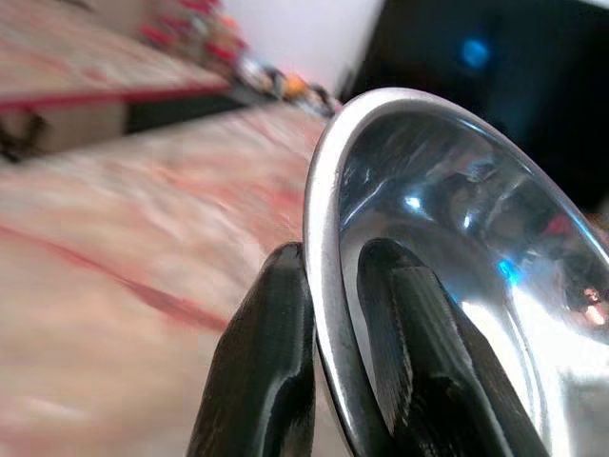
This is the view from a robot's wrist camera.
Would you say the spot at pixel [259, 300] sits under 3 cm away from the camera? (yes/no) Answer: No.
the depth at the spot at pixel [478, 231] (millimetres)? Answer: 173 mm.
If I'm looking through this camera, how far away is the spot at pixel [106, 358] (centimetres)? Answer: 21 cm.
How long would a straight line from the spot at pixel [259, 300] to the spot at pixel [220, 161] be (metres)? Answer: 0.45 m.
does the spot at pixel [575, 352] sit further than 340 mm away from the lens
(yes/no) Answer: No.
